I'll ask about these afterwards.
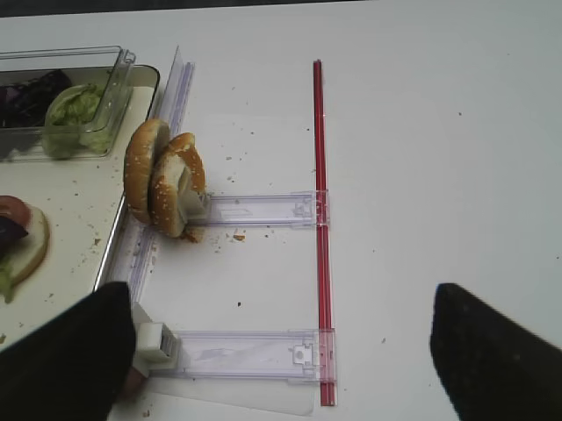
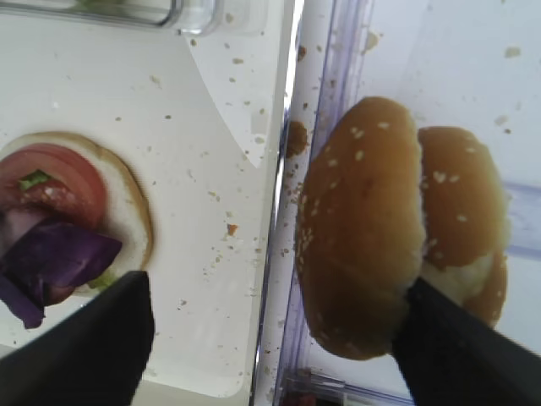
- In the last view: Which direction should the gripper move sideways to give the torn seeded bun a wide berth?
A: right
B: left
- B
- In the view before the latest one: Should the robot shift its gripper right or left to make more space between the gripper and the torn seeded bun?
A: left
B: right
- B
